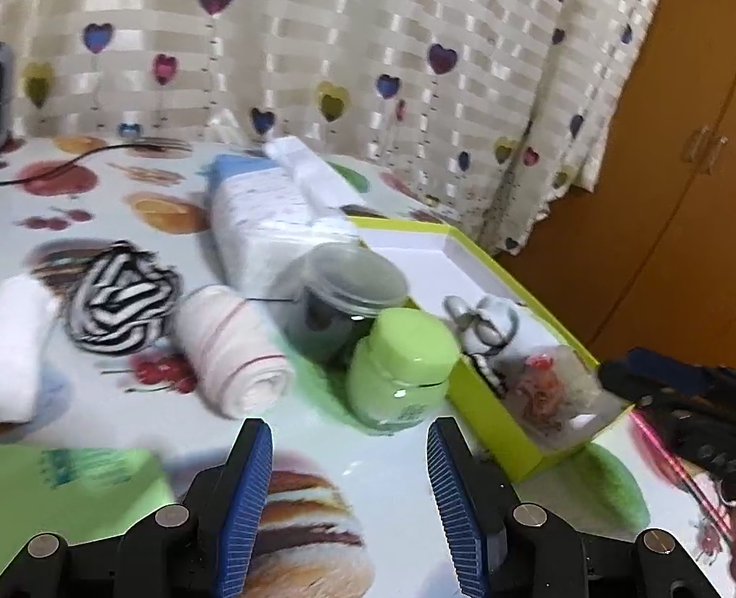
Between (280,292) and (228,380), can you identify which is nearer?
(228,380)

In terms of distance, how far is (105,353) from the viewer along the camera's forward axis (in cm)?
22.8

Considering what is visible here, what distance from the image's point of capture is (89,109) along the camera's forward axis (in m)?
0.51

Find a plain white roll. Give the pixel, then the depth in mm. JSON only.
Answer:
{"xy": [0, 354], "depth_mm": 169}

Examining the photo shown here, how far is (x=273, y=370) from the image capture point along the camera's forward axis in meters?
0.22

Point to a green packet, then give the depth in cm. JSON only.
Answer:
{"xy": [51, 491], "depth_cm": 14.7}

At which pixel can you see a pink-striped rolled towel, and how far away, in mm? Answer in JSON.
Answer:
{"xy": [232, 362], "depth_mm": 211}

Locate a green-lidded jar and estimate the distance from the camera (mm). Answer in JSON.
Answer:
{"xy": [402, 366], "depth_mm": 234}

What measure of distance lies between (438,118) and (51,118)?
0.73m

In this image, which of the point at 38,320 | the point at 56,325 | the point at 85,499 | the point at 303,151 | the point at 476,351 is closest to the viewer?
the point at 85,499

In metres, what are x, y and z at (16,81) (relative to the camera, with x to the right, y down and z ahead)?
(-0.487, -0.314, 0.426)

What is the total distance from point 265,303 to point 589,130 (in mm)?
980

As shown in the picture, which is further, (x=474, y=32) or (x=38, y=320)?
(x=474, y=32)

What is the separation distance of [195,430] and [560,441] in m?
0.25

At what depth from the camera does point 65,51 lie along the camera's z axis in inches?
17.28

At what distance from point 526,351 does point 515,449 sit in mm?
71

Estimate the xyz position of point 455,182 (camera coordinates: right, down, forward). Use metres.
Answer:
(0.204, -0.271, 1.001)

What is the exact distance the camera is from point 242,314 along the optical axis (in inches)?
9.22

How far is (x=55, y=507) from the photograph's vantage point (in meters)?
0.14

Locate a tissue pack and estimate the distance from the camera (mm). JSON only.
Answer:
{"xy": [269, 217], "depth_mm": 293}

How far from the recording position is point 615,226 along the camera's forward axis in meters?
0.98

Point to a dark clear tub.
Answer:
(340, 297)

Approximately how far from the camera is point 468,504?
8.1 centimetres
